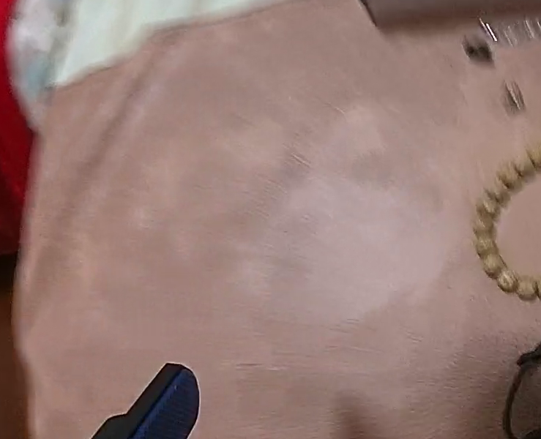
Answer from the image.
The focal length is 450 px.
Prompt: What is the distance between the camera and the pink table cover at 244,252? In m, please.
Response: About 0.223 metres from the camera.

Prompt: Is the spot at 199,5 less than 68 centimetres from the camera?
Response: yes

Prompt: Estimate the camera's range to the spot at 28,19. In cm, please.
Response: 33.6 centimetres, roughly.

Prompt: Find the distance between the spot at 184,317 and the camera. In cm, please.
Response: Looks like 23.0 centimetres.

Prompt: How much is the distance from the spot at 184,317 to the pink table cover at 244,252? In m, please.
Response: About 0.049 metres apart.

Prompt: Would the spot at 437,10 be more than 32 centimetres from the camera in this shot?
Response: no

